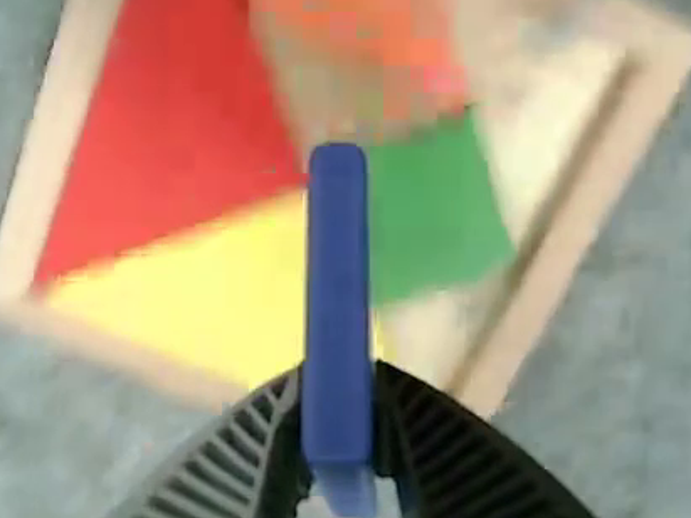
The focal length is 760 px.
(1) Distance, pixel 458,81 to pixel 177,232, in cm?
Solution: 6.9 centimeters
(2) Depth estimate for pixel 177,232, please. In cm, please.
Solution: 17.1 centimeters
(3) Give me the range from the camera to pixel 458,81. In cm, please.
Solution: 15.9 centimeters
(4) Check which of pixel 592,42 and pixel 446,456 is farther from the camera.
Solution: pixel 592,42
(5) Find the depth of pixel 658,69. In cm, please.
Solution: 15.5 centimeters
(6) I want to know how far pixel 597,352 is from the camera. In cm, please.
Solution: 18.5 centimeters
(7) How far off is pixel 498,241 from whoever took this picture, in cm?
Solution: 16.9 centimeters
